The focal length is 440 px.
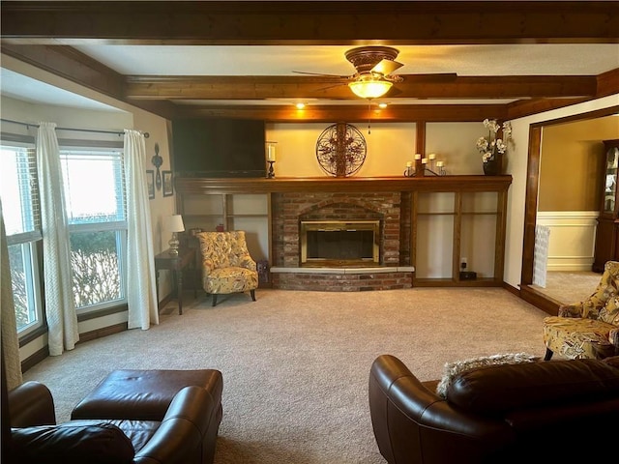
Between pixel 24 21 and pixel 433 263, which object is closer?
pixel 24 21

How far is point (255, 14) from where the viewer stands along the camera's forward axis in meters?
2.48

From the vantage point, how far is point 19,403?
207 centimetres

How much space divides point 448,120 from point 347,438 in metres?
4.92

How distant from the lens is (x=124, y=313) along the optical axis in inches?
190

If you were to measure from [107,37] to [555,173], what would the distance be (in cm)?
663

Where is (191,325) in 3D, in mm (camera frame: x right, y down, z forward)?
(-1297, 1022, 4844)

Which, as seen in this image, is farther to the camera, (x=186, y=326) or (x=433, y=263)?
(x=433, y=263)

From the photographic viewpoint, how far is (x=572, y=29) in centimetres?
250

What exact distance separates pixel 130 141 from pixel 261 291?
2.71 meters

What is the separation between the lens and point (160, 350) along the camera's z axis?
4156 mm

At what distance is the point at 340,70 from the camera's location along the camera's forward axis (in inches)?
160

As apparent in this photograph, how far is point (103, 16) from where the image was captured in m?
2.48

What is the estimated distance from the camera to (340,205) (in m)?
6.45

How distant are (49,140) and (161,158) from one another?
5.87 ft

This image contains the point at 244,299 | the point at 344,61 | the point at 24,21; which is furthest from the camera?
the point at 244,299

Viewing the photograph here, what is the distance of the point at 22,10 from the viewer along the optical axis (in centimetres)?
244

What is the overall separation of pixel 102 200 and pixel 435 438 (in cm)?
411

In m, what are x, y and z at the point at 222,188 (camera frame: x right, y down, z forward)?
(-1.23, -0.61, 6.27)

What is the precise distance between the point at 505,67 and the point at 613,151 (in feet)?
12.5

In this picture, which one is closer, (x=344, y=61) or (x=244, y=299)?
(x=344, y=61)

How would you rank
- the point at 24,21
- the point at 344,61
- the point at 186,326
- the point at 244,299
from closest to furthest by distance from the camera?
the point at 24,21 → the point at 344,61 → the point at 186,326 → the point at 244,299

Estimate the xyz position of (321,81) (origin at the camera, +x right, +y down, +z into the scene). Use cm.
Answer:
(12, -148, 435)
